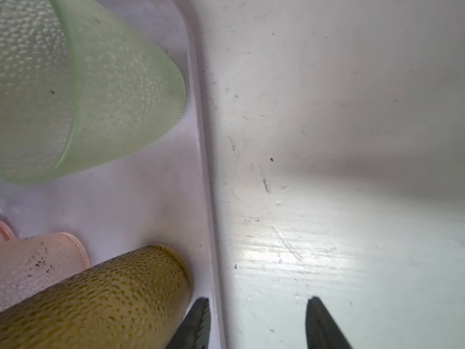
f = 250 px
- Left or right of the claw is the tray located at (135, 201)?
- Left.
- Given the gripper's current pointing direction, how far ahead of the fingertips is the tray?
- 3.5 inches.
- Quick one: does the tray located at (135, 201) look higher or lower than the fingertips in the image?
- Higher.
